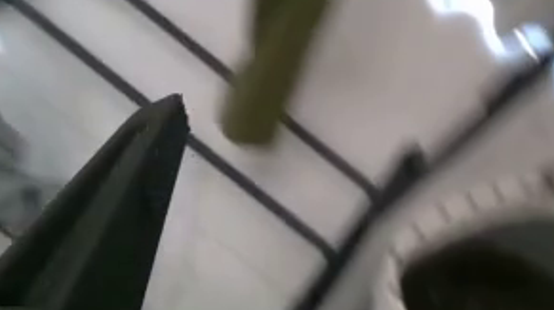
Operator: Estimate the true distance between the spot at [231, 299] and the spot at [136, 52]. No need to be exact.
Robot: 45 cm
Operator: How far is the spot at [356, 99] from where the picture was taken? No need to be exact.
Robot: 117 cm
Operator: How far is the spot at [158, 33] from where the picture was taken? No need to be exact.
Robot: 112 cm
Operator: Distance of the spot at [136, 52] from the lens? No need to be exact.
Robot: 109 cm
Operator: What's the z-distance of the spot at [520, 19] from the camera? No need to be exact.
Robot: 129 cm
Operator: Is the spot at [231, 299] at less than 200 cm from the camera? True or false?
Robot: True
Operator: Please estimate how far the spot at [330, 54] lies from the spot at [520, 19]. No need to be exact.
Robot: 45 cm
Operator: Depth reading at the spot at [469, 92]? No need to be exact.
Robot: 125 cm
